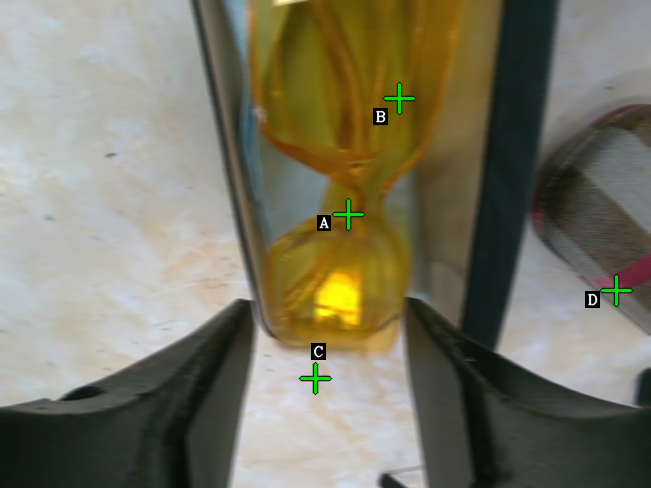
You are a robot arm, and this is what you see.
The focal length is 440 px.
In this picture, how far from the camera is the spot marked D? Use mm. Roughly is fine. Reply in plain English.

The spot marked D is at a depth of 154 millimetres.

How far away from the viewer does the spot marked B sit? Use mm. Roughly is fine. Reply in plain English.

The distance from the camera to the spot marked B comes out to 123 millimetres.

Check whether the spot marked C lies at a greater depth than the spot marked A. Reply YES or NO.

YES.

